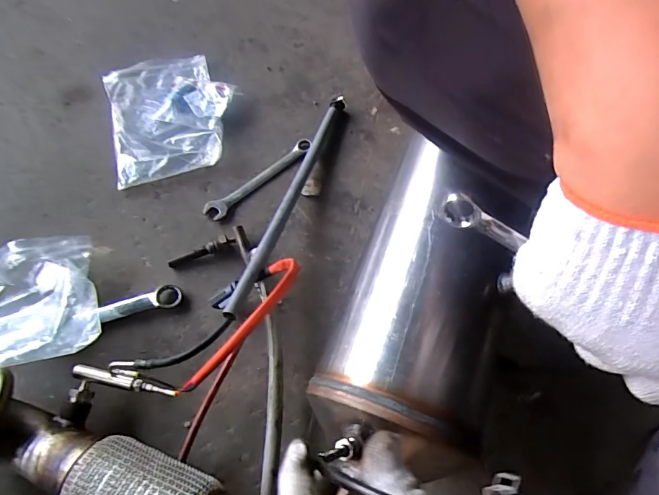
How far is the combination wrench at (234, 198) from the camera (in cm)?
60.8
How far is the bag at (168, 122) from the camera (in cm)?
65.7
